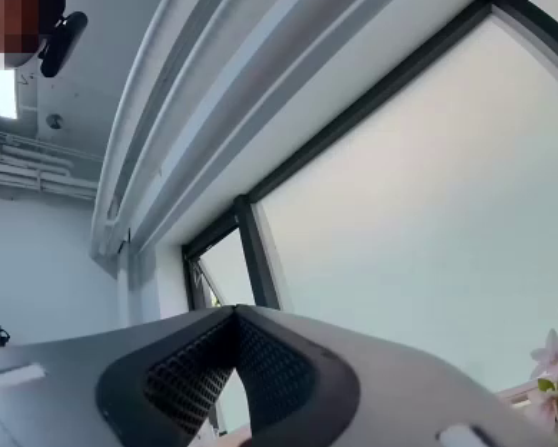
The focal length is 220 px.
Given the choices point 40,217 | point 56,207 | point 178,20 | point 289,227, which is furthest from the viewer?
point 56,207

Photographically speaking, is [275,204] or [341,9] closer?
[341,9]

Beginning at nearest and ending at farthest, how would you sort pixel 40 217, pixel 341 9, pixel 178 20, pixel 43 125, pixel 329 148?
pixel 178 20 → pixel 341 9 → pixel 329 148 → pixel 43 125 → pixel 40 217

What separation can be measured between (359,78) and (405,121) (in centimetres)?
25.6

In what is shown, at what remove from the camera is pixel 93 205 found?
2.171m

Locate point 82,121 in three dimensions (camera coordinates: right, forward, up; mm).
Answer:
(-2175, 1648, 1125)

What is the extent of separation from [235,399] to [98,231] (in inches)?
72.37

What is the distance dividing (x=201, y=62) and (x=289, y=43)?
0.389 m

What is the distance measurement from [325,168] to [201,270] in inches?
56.08

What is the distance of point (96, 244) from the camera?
5.934ft

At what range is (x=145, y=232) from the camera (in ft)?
6.290

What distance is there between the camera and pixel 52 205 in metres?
1.761

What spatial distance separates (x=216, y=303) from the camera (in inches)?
72.69

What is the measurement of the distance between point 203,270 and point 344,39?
1893 millimetres

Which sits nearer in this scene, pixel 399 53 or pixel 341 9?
pixel 341 9

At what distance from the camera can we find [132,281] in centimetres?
198.8

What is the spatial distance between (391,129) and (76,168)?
311.1 cm

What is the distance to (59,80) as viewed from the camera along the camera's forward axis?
1.158m

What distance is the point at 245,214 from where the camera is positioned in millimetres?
1314

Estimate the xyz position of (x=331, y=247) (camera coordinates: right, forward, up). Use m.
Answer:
(0.244, 1.020, -0.111)

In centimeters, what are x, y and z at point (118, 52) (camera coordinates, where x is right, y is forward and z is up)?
(-139.9, 125.3, 153.7)

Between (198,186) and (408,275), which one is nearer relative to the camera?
(408,275)

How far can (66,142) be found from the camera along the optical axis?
5.698 ft
